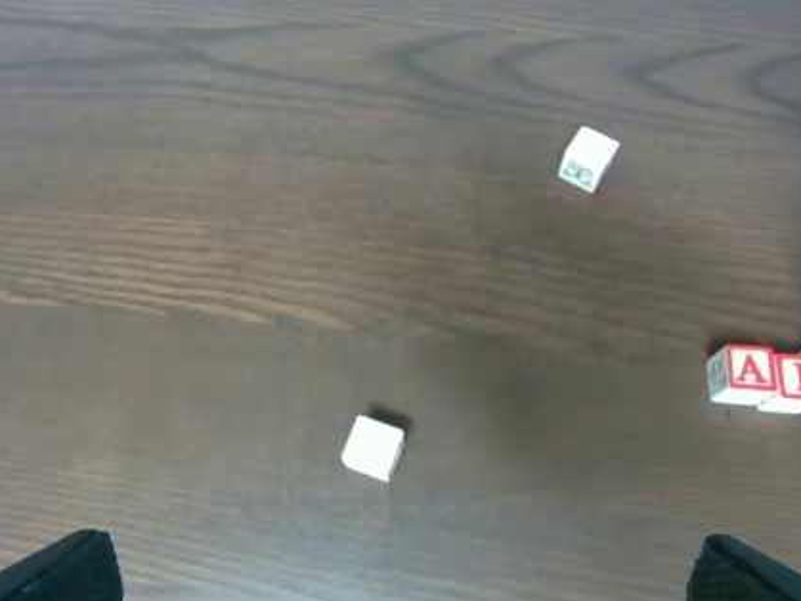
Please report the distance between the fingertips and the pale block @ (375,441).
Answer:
about 29.1 centimetres
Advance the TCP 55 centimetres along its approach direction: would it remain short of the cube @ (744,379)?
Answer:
no
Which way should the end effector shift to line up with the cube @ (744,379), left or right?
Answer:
right
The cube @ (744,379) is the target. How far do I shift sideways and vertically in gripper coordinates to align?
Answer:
21.6 centimetres right / 11.7 centimetres down
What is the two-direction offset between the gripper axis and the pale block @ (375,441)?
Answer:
1.4 centimetres left / 15.0 centimetres down
